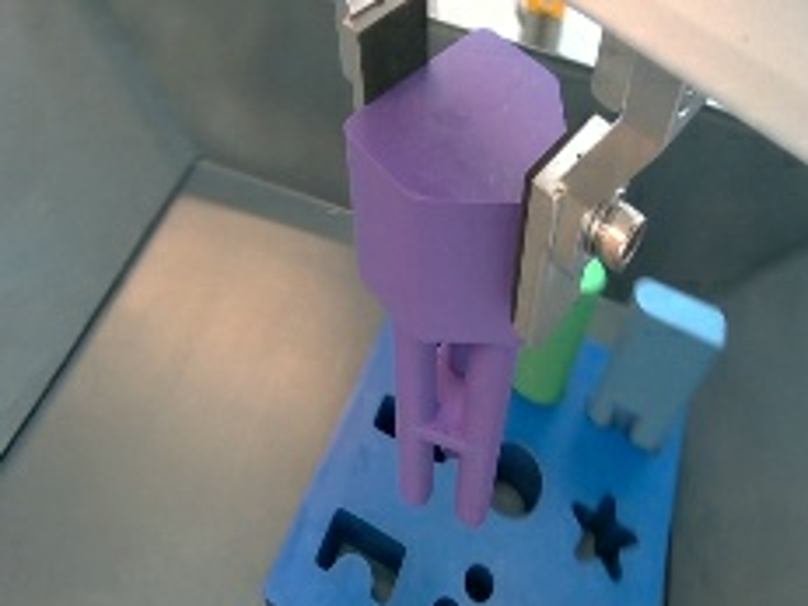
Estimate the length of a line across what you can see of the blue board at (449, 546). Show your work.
Physical span ≈ 24.0 cm
Edges: (293, 524), (664, 578)
Span in pixels = sqrt((664 - 293)^2 + (578 - 524)^2) = 375 px
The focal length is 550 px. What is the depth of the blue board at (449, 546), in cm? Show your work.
Depth = focal length * physical span / span in pixels = 550 * 24.0 / 375 = 35.2 cm
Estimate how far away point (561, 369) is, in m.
0.376
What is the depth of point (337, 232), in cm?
52.9
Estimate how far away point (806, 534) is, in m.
0.343
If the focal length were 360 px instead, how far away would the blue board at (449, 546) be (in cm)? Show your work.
Depth = focal length * physical span / span in pixels = 360 * 24.0 / 375 = 23.0 cm
